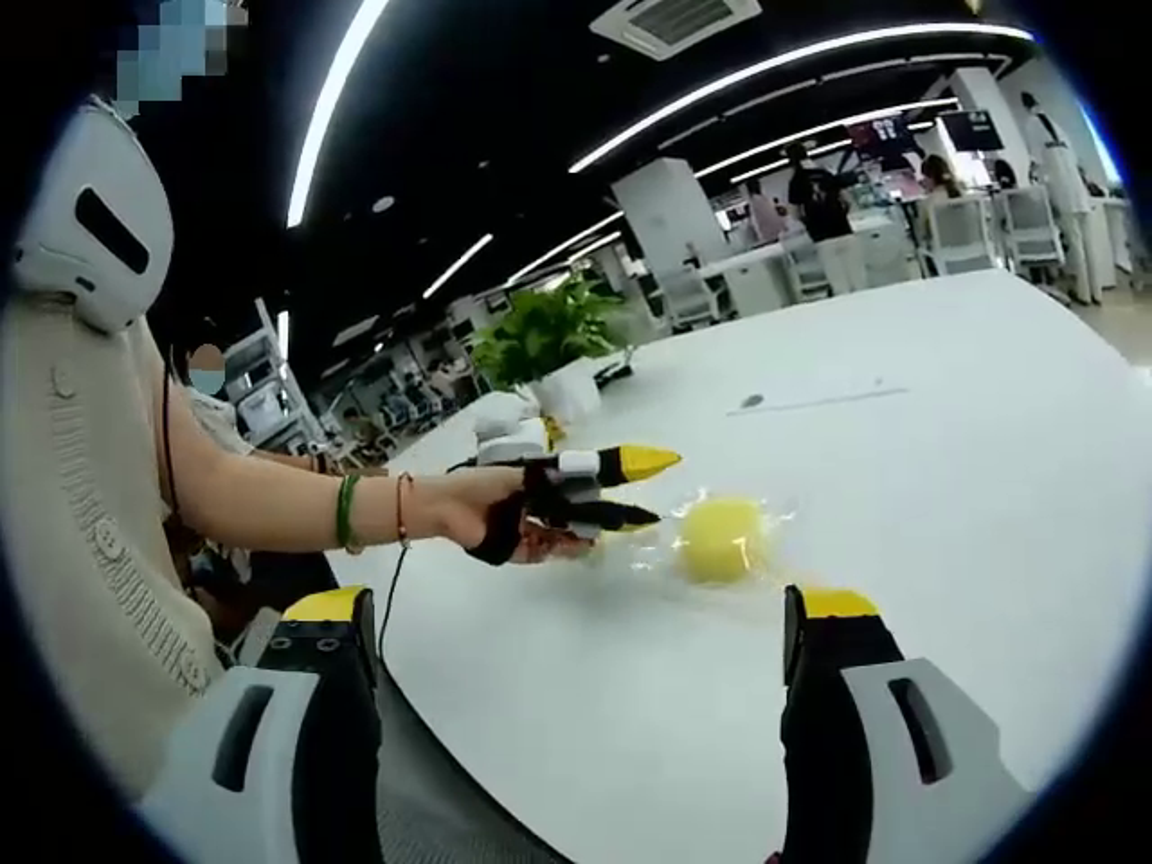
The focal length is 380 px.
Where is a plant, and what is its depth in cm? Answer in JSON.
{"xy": [553, 328], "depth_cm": 81.3}
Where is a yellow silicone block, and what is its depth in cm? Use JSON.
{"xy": [722, 531], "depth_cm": 29.9}
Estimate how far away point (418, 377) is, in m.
5.579
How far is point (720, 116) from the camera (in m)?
3.720
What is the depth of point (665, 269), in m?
5.412
